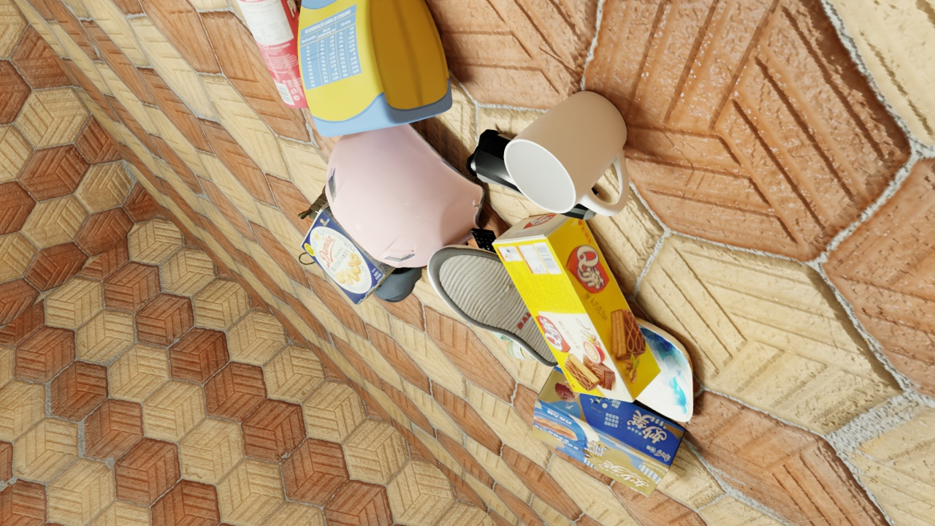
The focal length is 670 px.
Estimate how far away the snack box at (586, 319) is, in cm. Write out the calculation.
Edges: (529, 217), (630, 401)
Real span parallel to the image plane ≈ 25.3 cm
Apparent span = √((630 − 529)² + (401 − 217)²) = 210 px
Distance from the camera = focal length × real span ÷ apparent span = 670 × 25.3 ÷ 210 = 80.7 cm
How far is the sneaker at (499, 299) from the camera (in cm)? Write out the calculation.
Edges: (463, 245), (547, 366)
Real span parallel to the image plane ≈ 20.5 cm
Apparent span = √((547 − 463)² + (366 − 245)²) = 147 px
Distance from the camera = focal length × real span ÷ apparent span = 670 × 20.5 ÷ 147 = 93.4 cm
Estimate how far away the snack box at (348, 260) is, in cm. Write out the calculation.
Edges: (314, 213), (384, 279)
Real span parallel to the image plane ≈ 15.7 cm
Apparent span = √((384 − 314)² + (279 − 213)²) = 96 px
Distance from the camera = focal length × real span ÷ apparent span = 670 × 15.7 ÷ 96 = 109.6 cm
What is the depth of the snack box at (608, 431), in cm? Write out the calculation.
Edges: (538, 395), (672, 463)
Real span parallel to the image plane ≈ 22.5 cm
Apparent span = √((672 − 538)² + (463 − 395)²) = 150 px
Distance from the camera = focal length × real span ÷ apparent span = 670 × 22.5 ÷ 150 = 100.5 cm
